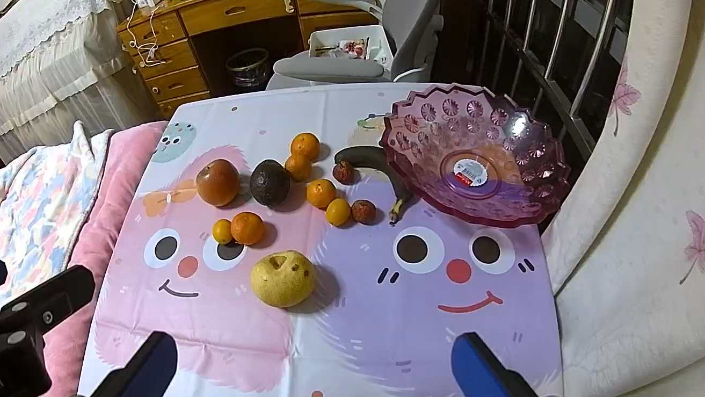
### In the photo, does the apple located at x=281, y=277 lie right or left of the fruit bowl located at x=466, y=151?
left

### Do you think the apple is too wide for the gripper fingers if they open to 6 cm? Return a boolean.
True

### Moving the dark banana toward the fruit bowl located at x=466, y=151: is that a move to the left or to the right in this view?
right

### From what you can see on screen, is the apple up or down from the dark banana?
down

### Up or down: where is the fruit bowl located at x=466, y=151 in the image relative to the apple?
up

